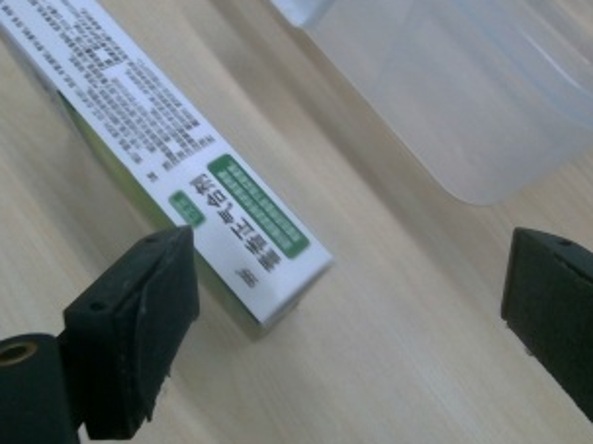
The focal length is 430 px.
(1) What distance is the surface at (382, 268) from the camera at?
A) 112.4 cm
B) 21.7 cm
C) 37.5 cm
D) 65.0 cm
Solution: B
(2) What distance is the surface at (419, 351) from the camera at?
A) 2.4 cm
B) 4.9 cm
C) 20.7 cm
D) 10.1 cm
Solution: C
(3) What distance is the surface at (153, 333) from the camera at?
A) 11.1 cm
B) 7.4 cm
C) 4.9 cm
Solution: B
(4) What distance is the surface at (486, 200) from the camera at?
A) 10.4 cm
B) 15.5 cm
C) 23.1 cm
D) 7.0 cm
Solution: C
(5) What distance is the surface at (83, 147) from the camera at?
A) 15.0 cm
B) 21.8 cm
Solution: B
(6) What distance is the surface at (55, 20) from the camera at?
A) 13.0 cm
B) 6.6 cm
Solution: A
